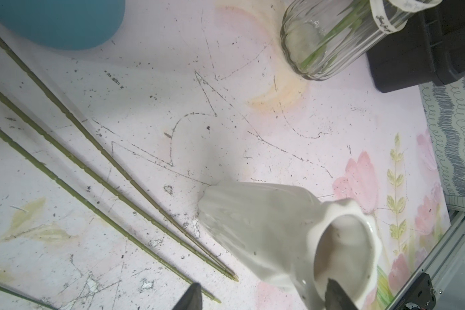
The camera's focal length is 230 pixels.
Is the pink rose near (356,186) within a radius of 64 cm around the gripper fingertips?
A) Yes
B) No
A) Yes
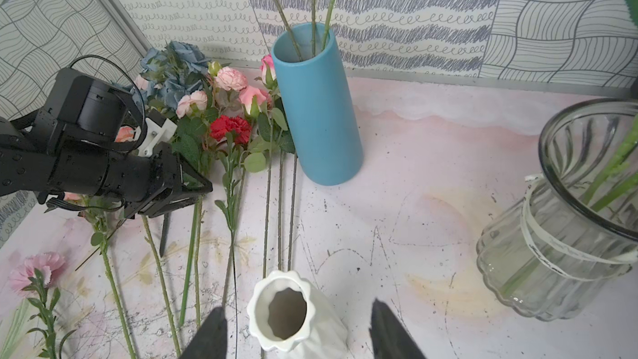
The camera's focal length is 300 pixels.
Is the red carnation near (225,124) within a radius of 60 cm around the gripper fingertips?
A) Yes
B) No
A) Yes
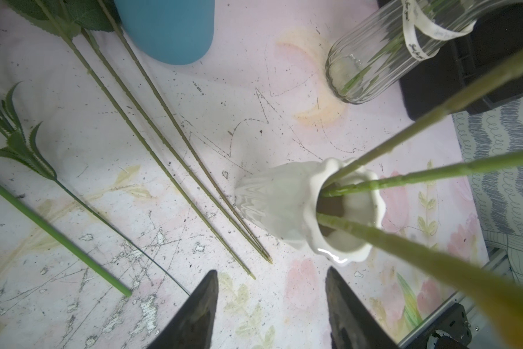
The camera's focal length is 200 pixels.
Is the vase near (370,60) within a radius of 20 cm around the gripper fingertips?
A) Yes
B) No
B) No
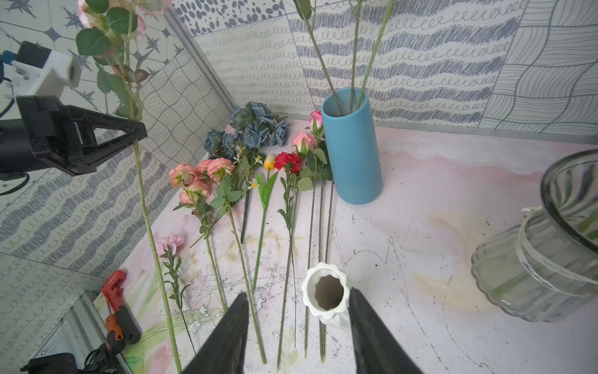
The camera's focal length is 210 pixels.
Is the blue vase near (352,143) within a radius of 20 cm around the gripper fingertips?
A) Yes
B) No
B) No
